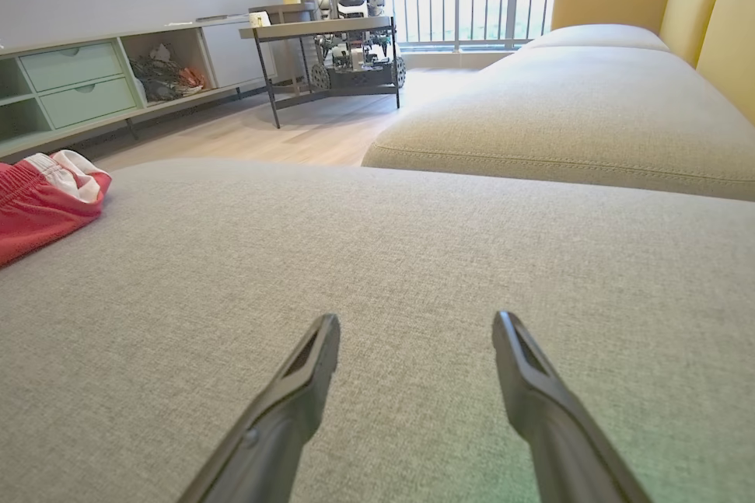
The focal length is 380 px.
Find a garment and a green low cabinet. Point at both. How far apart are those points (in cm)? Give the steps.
Garment: pixel (4, 211), depth ≈ 23.5 cm
Green low cabinet: pixel (66, 82), depth ≈ 164.6 cm
Offset in the image plane ≈ 155.8 cm
Depth offset = 164.6 - 23.5 = 141.1 cm
Distance = √(offset in the image plane² + depth offset²) = √(155.8² + 141.1²) = 210.2 cm
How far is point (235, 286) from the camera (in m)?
0.196
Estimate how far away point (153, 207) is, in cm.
29.9
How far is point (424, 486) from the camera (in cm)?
11.1
